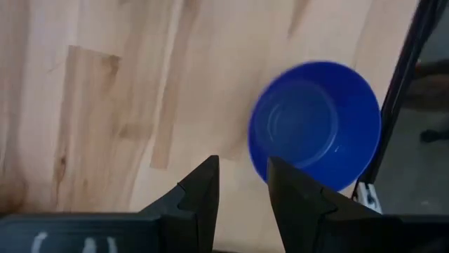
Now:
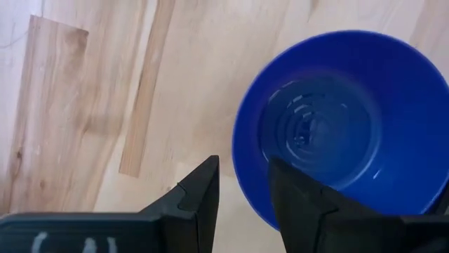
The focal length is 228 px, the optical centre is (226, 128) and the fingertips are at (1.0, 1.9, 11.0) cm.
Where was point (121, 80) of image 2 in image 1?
[149, 95]
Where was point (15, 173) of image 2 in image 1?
[60, 176]
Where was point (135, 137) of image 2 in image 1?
[163, 138]
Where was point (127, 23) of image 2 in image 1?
[152, 49]
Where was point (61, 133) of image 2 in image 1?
[99, 141]
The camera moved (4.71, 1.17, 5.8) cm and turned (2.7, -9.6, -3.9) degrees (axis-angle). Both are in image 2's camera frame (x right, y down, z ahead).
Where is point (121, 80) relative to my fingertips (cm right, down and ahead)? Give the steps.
In image 1: (149, 95)
Lens distortion: small
Without the rotation = (149, 95) rotated by (-2.7, 9.6, 3.9) degrees = (192, 103)
Disparity in x = 192 - 121 = 71 px
Pixels from centre = 192 - 226 = -34 px
Depth = (focal length × move right - pixels from centre × move ahead) / disparity = (228 × 4.71 - (-34) × 5.8) / 71 = (1073.88 - (-197.2)) / 71 = 1271.08 / 71 = 17.9 cm
Right of the camera = (x - centre x) × depth / focal length = (121 - 226) × 17.9 / 228 = -8.2 cm
Down from the camera = (y - centre y) × depth / focal length = (80 - 128) × 17.9 / 228 = -3.8 cm
Offset = (right, down, depth) - fingertips = (-8.2, -3.8, 17.9) - (1.0, 1.9, 11.0) = (-9.2, -5.7, 6.9) cm
Would closing now pinch that exact spot? no
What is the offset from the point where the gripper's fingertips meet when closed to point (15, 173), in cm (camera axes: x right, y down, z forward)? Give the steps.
In image 1: (60, 176)
Lens distortion: small
Without the rotation = (60, 176) rotated by (-2.7, 9.6, 3.9) degrees = (108, 173)
Disparity in x = 108 - 15 = 93 px
Pixels from centre = 108 - 226 = -118 px
Depth = (focal length × move right - pixels from centre × move ahead) / disparity = (228 × 4.71 - (-118) × 5.8) / 93 = (1073.88 - (-684.4)) / 93 = 1758.28 / 93 = 18.9 cm
Right of the camera ≈ -17.8 cm
Down from the camera ≈ 3.7 cm
Offset = (right, down, depth) - fingertips = (-17.8, 3.7, 18.9) - (1.0, 1.9, 11.0) = (-18.8, 1.8, 7.9) cm
Would closing now pinch that exact spot? no
